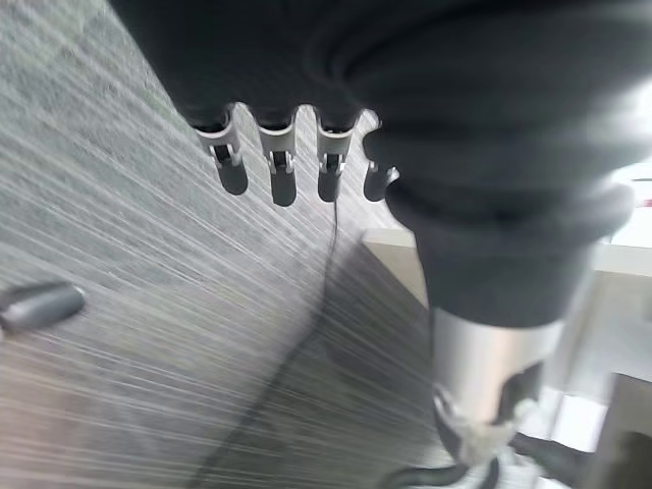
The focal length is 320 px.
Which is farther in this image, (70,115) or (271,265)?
(271,265)

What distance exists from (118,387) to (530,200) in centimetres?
70.6

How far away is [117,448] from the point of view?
0.59 m

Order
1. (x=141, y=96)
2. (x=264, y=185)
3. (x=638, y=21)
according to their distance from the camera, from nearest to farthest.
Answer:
(x=638, y=21) → (x=141, y=96) → (x=264, y=185)

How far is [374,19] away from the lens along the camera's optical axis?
0.06 m

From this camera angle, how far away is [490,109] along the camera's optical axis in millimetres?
63

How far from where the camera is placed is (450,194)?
0.240ft

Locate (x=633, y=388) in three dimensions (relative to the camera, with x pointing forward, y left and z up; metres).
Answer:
(0.500, -0.473, -0.195)

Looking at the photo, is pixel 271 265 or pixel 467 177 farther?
pixel 271 265

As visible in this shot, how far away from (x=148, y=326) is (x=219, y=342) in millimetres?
147

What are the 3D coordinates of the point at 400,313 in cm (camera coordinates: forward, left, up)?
(107.9, -22.9, -16.4)

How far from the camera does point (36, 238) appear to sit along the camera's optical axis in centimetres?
47.1

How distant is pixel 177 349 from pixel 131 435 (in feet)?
0.57

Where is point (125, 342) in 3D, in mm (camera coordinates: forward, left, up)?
(573, 373, -139)

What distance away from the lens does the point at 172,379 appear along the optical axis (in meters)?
0.64

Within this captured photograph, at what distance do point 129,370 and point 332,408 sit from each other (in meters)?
0.56

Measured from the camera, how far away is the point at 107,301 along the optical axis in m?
0.54

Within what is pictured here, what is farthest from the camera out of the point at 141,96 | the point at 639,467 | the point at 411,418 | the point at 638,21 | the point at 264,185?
the point at 411,418

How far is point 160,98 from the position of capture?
542 mm

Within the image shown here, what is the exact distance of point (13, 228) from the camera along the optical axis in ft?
1.49

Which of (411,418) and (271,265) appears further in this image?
(411,418)

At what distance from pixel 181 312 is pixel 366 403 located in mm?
675

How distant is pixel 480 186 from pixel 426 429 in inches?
56.60
